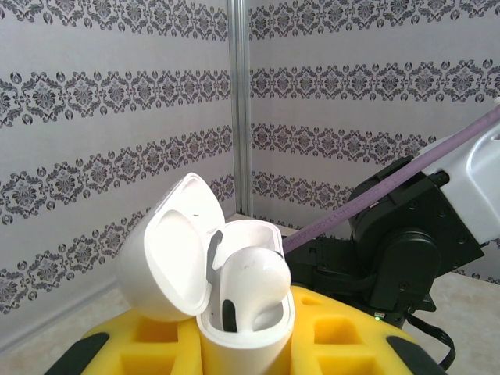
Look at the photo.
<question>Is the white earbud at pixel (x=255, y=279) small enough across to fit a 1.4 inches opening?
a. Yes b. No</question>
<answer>a</answer>
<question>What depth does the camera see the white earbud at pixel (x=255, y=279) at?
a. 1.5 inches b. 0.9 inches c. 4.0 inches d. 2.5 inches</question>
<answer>d</answer>
